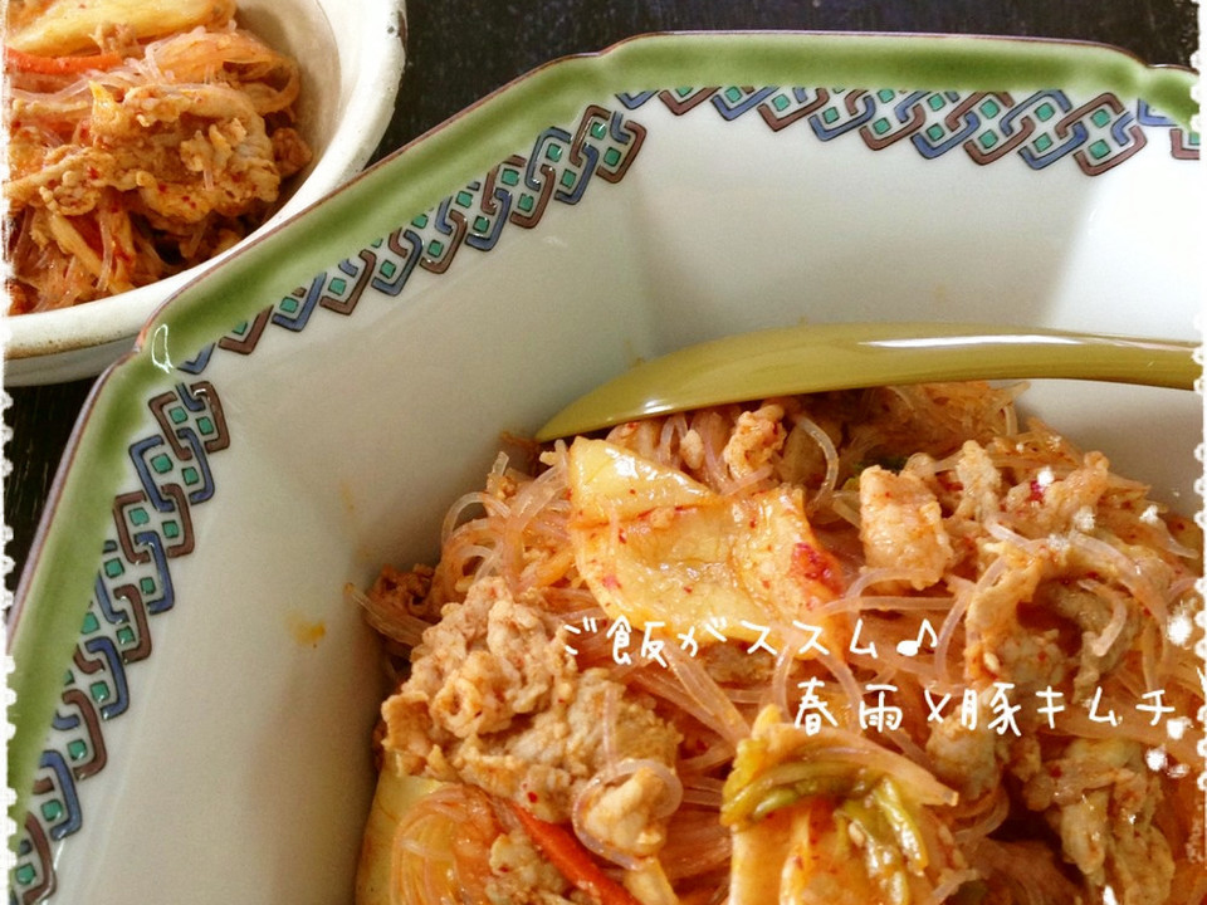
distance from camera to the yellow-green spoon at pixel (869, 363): 24.9 centimetres
